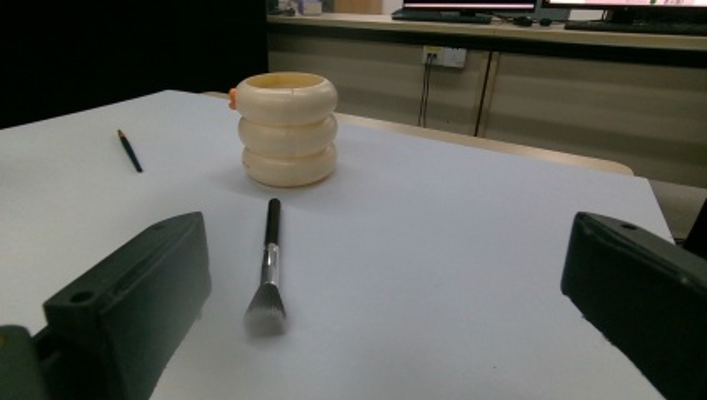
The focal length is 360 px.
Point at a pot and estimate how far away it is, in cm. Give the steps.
Position in the image: (287, 129)
Edges: (239, 130), (335, 130)
Size in the image = 335 - 239 = 96 px
Physical size ≈ 9.6 cm
Depth = focal length · physical size / size in the image = 360 · 9.6 / 96 = 36.0 cm
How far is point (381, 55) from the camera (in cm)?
159.7
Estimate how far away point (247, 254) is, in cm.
27.8
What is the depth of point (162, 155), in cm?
44.1
